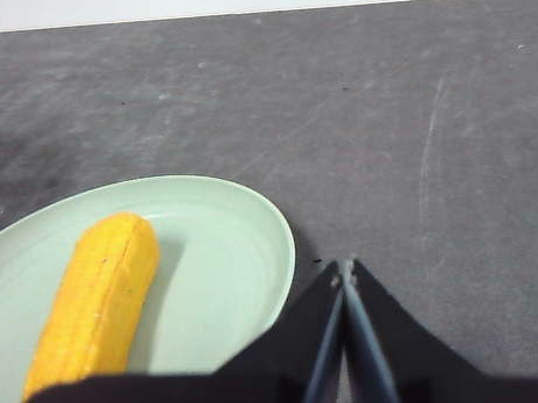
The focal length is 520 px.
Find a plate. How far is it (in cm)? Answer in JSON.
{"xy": [226, 270], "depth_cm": 31.1}
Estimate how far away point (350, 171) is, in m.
0.397
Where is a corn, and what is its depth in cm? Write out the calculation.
Location: (86, 337)
Edge pixels: (55, 299), (135, 326)
Span in pixels = sqrt((135 - 55)**2 + (326 - 299)**2) = 84 px
Actual span ~ 4.0 cm
Distance = focal length * actual span / span in pixels = 520 * 4.0 / 84 = 24.8 cm
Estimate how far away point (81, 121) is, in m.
0.511
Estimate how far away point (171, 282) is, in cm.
30.7
